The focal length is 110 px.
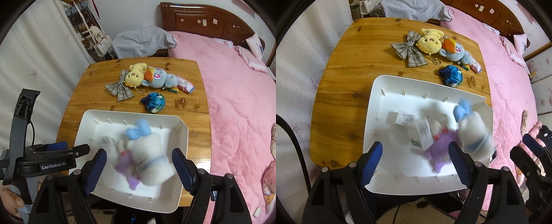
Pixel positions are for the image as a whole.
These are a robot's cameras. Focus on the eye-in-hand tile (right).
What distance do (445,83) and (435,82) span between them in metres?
0.032

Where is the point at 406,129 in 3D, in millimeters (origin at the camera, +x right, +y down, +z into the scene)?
(-17, 33, 253)

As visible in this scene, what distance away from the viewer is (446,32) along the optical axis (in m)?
0.368

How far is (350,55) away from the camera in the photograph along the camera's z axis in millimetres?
244

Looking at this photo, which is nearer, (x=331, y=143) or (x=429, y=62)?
(x=331, y=143)

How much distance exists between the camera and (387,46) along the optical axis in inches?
11.05

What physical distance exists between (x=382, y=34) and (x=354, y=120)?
1.014ft

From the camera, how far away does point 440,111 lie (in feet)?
0.928

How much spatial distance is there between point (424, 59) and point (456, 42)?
130mm

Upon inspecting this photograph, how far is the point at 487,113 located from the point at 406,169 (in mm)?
274

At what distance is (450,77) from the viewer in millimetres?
280

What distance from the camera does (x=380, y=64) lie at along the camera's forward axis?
0.266 m

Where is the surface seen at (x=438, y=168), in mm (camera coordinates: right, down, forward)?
(68, 147, 259)

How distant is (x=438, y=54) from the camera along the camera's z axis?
314mm

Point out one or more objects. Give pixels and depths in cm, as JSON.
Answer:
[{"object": "white tray", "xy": [379, 107], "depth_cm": 24.4}]

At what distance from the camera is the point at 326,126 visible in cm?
21.1
